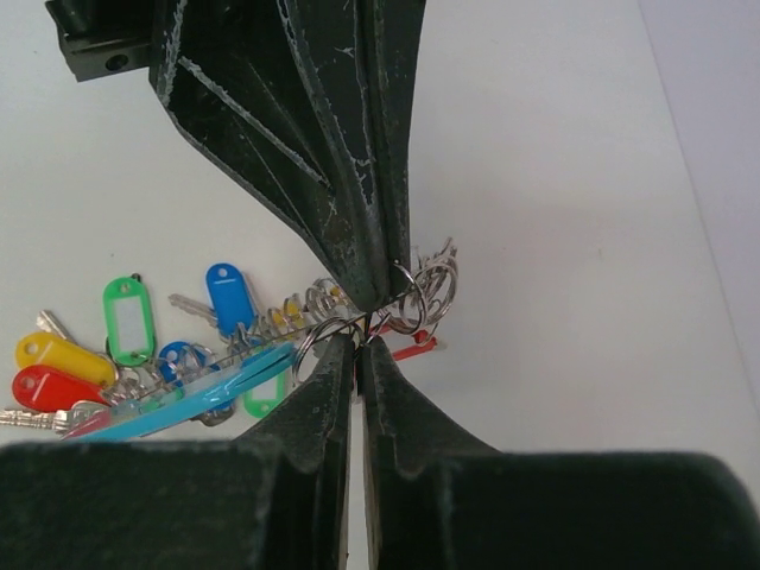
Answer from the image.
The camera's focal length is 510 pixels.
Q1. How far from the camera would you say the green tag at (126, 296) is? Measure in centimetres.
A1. 28.3 centimeters

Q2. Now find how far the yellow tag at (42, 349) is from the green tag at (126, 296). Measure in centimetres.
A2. 4.9 centimeters

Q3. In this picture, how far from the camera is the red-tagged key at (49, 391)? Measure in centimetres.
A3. 24.8 centimeters

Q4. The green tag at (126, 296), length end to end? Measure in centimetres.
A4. 5.0 centimeters

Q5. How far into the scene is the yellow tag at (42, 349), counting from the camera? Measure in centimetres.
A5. 25.4 centimeters

